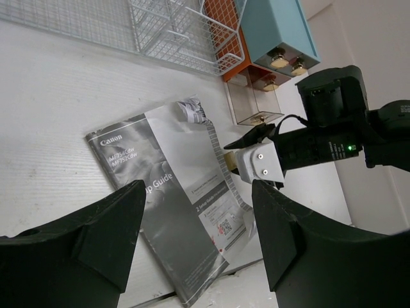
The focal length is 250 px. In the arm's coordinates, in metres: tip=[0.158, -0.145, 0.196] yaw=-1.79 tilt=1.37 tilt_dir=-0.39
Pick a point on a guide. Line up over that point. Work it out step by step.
Guide: pixel (173, 199)
Going straight down, the gripper lands at: (93, 225)
Gap right in the picture ≈ 0.100 m
Gap up in the picture ≈ 0.044 m
Picture right, in the arm's axes = (cos(yaw), sin(yaw)) = (cos(-1.79), sin(-1.79)) = (-0.217, -0.976)
Picture up, in the arm's axes = (-sin(yaw), cos(yaw)) = (0.976, -0.217)
Move = gap right × picture right + gap up × picture up = 0.100 × (-0.217, -0.976) + 0.044 × (0.976, -0.217) = (0.021, -0.107) m
Goal = tip + move = (0.158, -0.145) + (0.021, -0.107) = (0.179, -0.252) m
Distance to move = √(0.021² + (-0.107)²) = 0.109 m
Lined up to begin with (within 0.02 m)? 0.109 ≥ 0.02, so no
